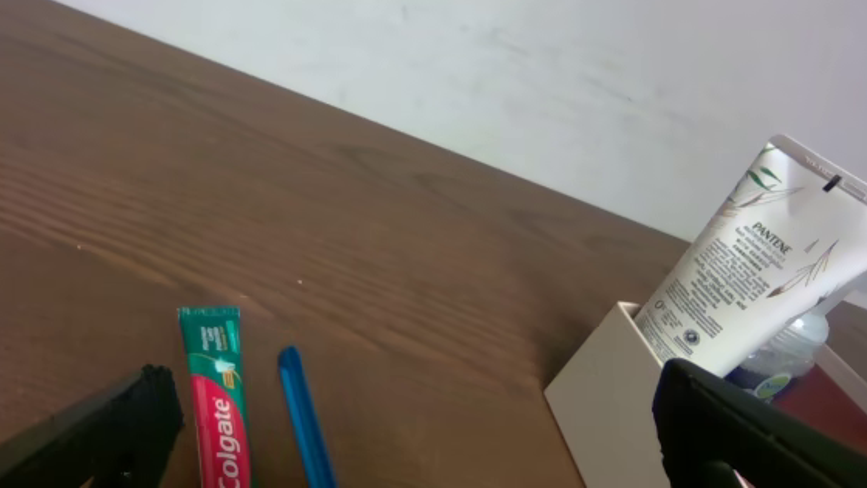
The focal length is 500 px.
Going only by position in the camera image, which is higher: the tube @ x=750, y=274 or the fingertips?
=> the tube @ x=750, y=274
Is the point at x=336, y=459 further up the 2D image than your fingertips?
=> nope
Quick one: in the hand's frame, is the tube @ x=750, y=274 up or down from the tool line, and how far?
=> 72 mm down
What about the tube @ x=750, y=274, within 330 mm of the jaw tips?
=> yep
